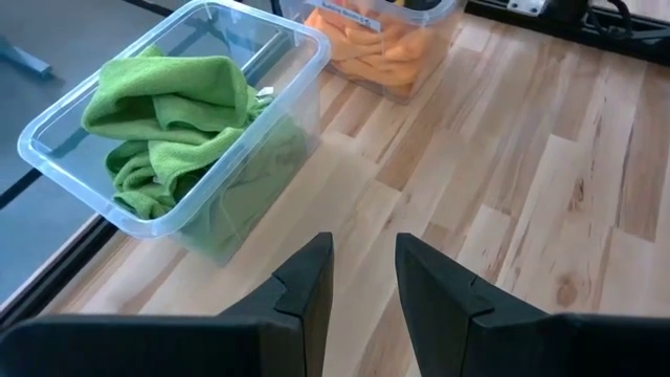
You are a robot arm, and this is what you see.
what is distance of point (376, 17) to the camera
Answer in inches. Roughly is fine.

about 16 in

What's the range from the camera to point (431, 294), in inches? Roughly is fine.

about 3 in

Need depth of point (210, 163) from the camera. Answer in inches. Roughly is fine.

about 11 in

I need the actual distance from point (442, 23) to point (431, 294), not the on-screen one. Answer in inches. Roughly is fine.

about 16 in

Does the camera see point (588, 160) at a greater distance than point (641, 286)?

yes

